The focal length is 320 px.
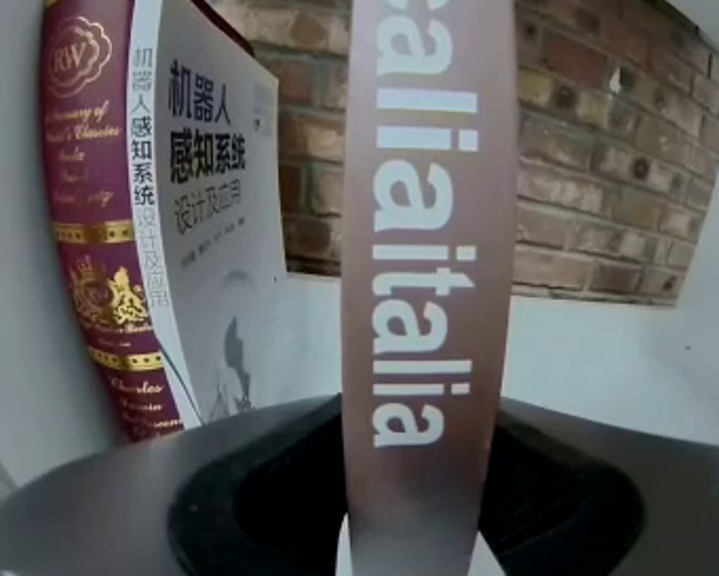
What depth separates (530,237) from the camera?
1.277ft

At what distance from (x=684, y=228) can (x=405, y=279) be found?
668 mm

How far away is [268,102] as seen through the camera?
220 mm

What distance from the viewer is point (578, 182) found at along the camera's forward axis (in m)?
0.357

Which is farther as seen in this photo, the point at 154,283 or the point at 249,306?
the point at 249,306

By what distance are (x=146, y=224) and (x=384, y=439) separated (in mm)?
100

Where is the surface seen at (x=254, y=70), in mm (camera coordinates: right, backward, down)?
(-74, -179, -141)

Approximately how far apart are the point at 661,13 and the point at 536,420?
24.14 inches

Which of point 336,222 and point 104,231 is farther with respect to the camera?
point 336,222

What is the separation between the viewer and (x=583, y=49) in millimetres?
277

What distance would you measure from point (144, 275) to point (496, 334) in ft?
0.377

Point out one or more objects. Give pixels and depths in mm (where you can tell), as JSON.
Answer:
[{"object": "brown book", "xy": [429, 222], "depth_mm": 54}, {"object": "white book", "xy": [214, 222], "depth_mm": 153}, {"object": "red book", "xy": [93, 222]}]

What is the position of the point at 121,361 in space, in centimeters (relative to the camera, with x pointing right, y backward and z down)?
(-10.9, -13.3, 3.7)

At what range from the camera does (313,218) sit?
36.7cm

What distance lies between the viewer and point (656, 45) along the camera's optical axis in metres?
0.263

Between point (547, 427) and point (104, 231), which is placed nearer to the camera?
point (547, 427)

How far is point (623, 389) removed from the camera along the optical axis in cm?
34.1

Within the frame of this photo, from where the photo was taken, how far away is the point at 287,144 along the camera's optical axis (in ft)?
1.081
